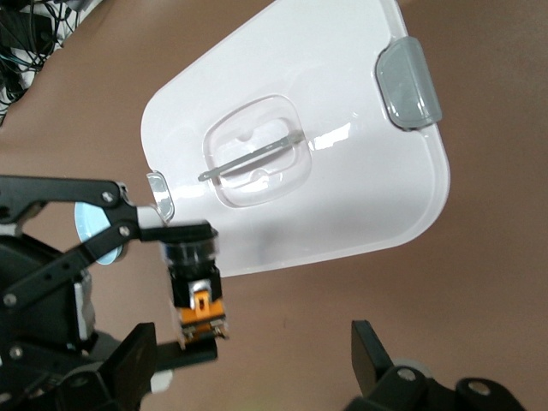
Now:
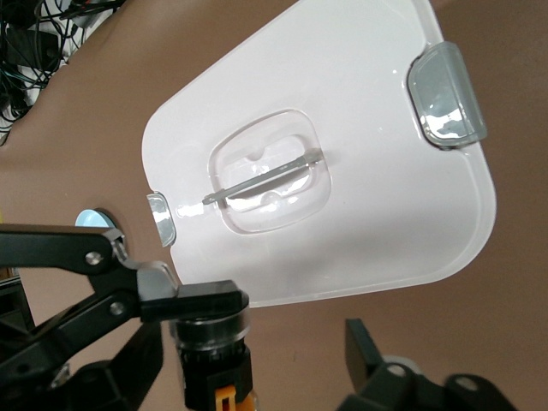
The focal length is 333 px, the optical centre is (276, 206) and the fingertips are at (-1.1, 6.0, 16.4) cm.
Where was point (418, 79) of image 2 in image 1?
[384, 69]
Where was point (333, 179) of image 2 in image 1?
[313, 157]
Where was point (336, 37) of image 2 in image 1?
[315, 30]
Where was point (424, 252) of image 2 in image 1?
[387, 220]
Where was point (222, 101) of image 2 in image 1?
[215, 86]
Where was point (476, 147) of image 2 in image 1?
[433, 129]
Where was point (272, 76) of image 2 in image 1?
[260, 64]
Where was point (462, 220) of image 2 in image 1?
[420, 192]
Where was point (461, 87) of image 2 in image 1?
[420, 76]
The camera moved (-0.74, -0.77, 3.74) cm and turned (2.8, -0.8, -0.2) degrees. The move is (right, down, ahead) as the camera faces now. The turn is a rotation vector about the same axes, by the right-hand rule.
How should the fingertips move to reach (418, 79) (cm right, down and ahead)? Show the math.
In image 1: (384, 69)
Lens distortion: small
Corrected for the turn = (384, 69) rotated by (-2.8, 0.8, 0.2) degrees = (388, 87)
Disparity in x = 388 - 418 = -30 px
Pixels from centre = 388 - 276 = 112 px
Depth = (focal length * move right - pixels from centre * move ahead) / disparity = (333 * (-0.74) - 112 * 3.74) / (-30) = (-246.42 - 418.88) / (-30) = -665.3 / (-30) = 22.2 cm
Right of the camera: about 9.6 cm
Down from the camera: about -8.6 cm
Offset = (right, down, depth) - fingertips = (9.6, -8.6, 22.2) - (-1.1, 6.0, 16.4) = (10.7, -14.6, 5.8) cm
Between the fingers? no
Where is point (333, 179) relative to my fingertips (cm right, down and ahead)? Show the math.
In image 1: (313, 157)
Lens distortion: small
Corrected for the turn = (313, 157) rotated by (-2.8, 0.8, 0.2) degrees = (318, 174)
Disparity in x = 318 - 333 = -15 px
Pixels from centre = 318 - 276 = 42 px
Depth = (focal length * move right - pixels from centre * move ahead) / disparity = (333 * (-0.74) - 42 * 3.74) / (-15) = (-246.42 - 157.08) / (-15) = -403.5 / (-15) = 26.9 cm
Right of the camera = (x - centre x) * depth / focal length = (333 - 276) * 26.9 / 333 = 4.6 cm
Down from the camera = (y - centre y) * depth / focal length = (179 - 206) * 26.9 / 333 = -2.2 cm
Offset = (right, down, depth) - fingertips = (4.6, -2.2, 26.9) - (-1.1, 6.0, 16.4) = (5.7, -8.2, 10.5) cm
Between the fingers? no
